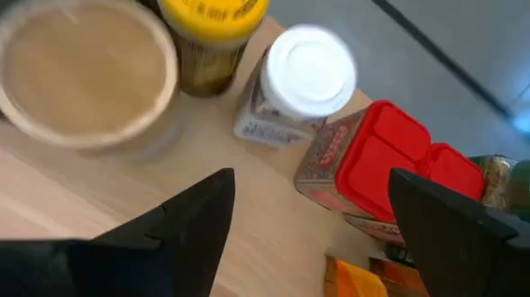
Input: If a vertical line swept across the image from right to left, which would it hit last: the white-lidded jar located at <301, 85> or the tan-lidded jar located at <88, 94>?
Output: The tan-lidded jar
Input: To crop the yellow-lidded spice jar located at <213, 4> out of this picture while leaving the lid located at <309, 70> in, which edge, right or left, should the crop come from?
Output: Left
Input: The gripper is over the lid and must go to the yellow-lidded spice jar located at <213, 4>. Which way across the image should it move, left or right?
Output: Left
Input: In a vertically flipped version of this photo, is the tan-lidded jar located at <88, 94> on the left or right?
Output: Left
